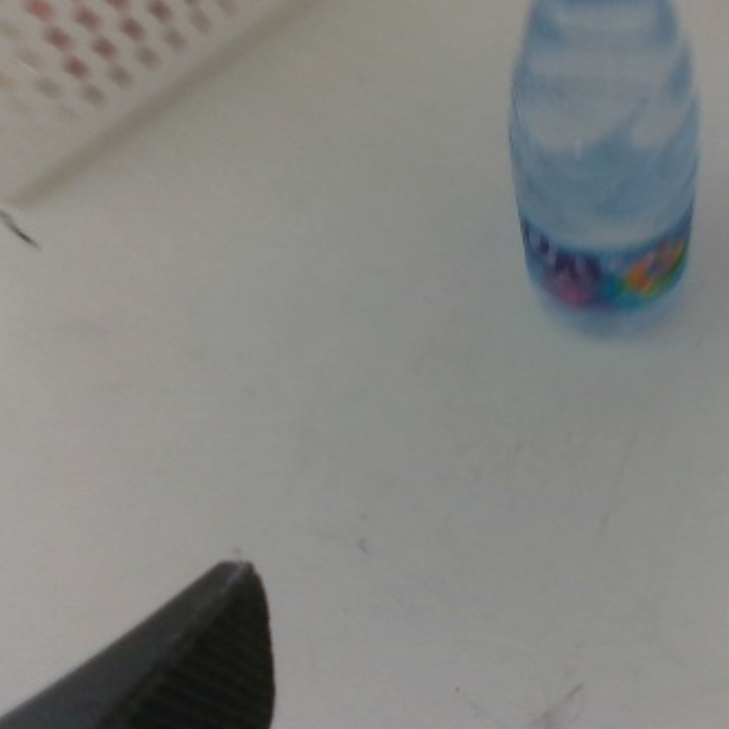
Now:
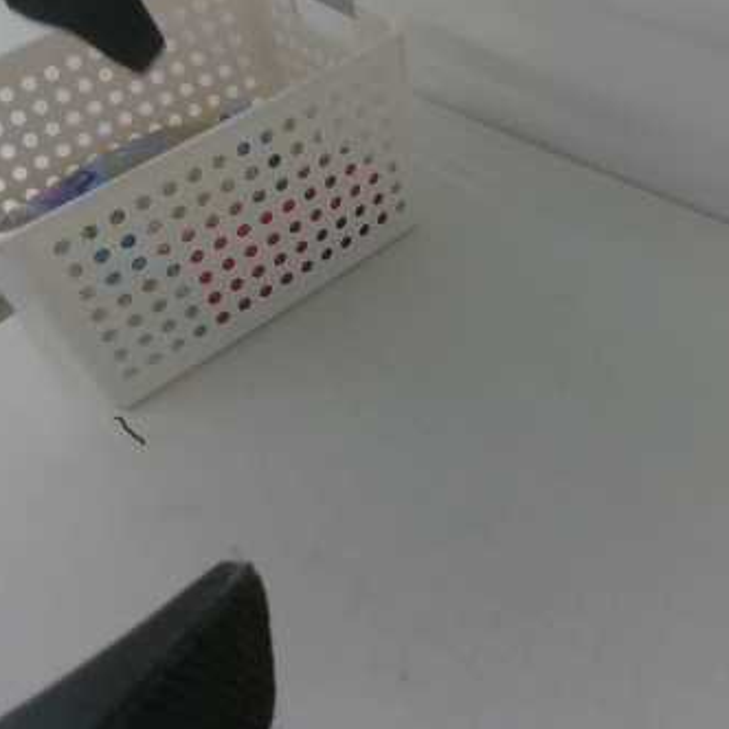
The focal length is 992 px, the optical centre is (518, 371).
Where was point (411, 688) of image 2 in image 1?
[374, 549]
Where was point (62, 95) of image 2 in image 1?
out of view
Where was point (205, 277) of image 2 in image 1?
[87, 18]
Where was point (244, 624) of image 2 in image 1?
on the gripper
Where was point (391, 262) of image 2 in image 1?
[341, 3]
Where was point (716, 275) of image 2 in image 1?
out of view
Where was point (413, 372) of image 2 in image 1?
[371, 147]
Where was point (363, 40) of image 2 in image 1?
out of view
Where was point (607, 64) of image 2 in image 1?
out of view
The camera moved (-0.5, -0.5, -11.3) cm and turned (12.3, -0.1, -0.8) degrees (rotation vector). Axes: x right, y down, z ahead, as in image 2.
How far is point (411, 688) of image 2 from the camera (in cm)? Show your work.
Match in image 1: (374, 549)
Lens distortion: small
With the camera's turn undone = (374, 549) rotated by (-12.3, 0.1, 0.8) degrees = (362, 779)
Disparity in y = 779 − 688 = 91 px
Pixels from centre = 779 − 371 = 408 px
Depth = (focal length × move down − pixels from centre × move ahead) / disparity = (992 × (-0.5) − 408 × (-11.3)) / 91 = (-496 − (-4610.4)) / 91 = 4114.4 / 91 = 45.2 cm
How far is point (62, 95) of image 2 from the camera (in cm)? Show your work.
Match in image 1: out of view, so can't triangulate
Estimated depth ≈ 61.9 cm
